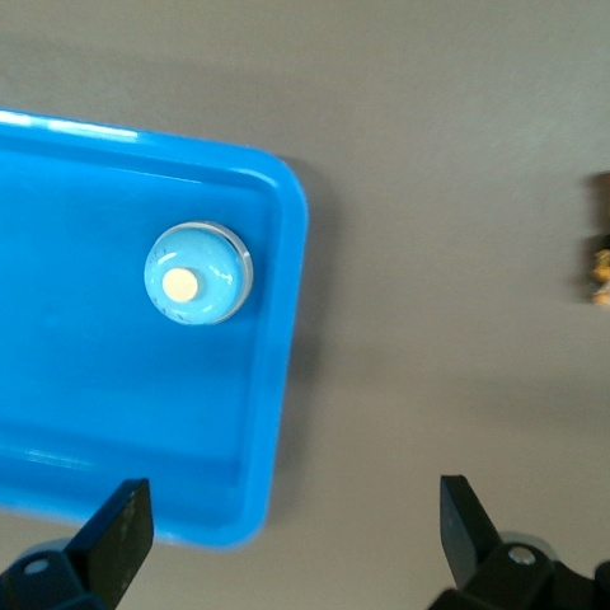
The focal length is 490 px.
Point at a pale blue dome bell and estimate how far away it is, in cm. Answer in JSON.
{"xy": [200, 263], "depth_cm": 27.6}
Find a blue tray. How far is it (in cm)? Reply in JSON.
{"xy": [64, 390], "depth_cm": 34.4}
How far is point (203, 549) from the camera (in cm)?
37.0
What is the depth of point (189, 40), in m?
0.282
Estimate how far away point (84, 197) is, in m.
0.307
